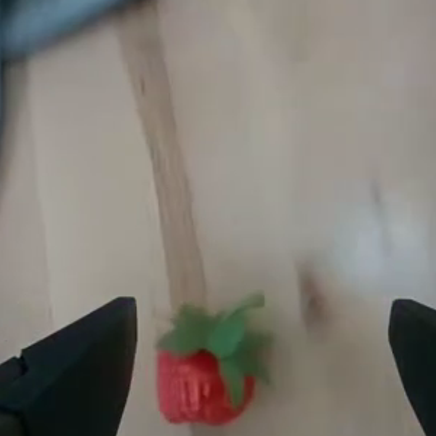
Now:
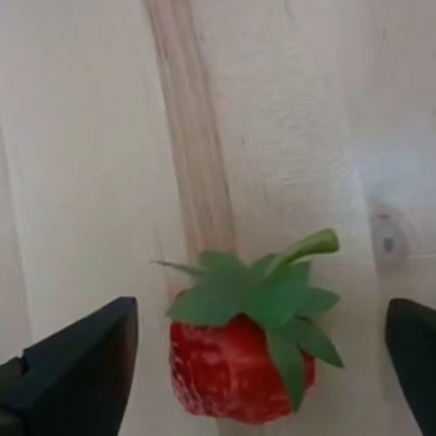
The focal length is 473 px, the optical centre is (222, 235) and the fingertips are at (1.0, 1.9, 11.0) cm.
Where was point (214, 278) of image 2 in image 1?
[187, 324]
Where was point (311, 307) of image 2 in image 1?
[250, 344]
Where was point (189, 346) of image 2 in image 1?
[168, 371]
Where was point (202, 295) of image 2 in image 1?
[178, 335]
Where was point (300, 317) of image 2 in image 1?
[242, 350]
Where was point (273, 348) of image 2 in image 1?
[223, 371]
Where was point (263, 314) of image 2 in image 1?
[217, 348]
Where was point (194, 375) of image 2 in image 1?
[171, 391]
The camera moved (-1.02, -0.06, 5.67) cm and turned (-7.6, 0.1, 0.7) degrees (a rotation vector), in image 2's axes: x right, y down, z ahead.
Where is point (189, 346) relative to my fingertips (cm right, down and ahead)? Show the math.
Same point in image 1: (168, 371)
Lens distortion: small
Corrected for the turn = (168, 371) rotated by (7.6, -0.1, -0.7) degrees = (170, 306)
Parallax in y = 306 - 346 = -40 px
Pixels from centre = 306 - 235 = 71 px
Depth = (focal length * move down - pixels from centre * move ahead) / parallax = (473 * (-0.06) - 71 * 5.67) / (-40) = (-28.38 - 402.57) / (-40) = -430.95 / (-40) = 10.8 cm
Right of the camera = (x - centre x) * depth / focal length = (189 - 222) * 10.8 / 473 = -0.8 cm
Down from the camera = (y - centre y) * depth / focal length = (346 - 235) * 10.8 / 473 = 2.5 cm
From the fingertips = (right, down, depth) - fingertips = (-0.8, 2.5, 10.8) - (1.0, 1.9, 11.0) = (-1.8, 0.6, -0.2) cm
Between the fingers? yes
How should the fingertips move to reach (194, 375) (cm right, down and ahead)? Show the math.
Same point in image 1: (171, 391)
Lens distortion: small
Corrected for the turn = (171, 391) rotated by (7.6, -0.1, -0.7) degrees = (173, 325)
Parallax in y = 325 - 375 = -50 px
Pixels from centre = 325 - 235 = 90 px
Depth = (focal length * move down - pixels from centre * move ahead) / parallax = (473 * (-0.06) - 90 * 5.67) / (-50) = (-28.38 - 510.3) / (-50) = -538.68 / (-50) = 10.8 cm
Right of the camera = (x - centre x) * depth / focal length = (194 - 222) * 10.8 / 473 = -0.6 cm
Down from the camera = (y - centre y) * depth / focal length = (375 - 235) * 10.8 / 473 = 3.2 cm
From the fingertips = (right, down, depth) - fingertips = (-0.6, 3.2, 10.8) - (1.0, 1.9, 11.0) = (-1.6, 1.3, -0.2) cm
Between the fingers? maybe
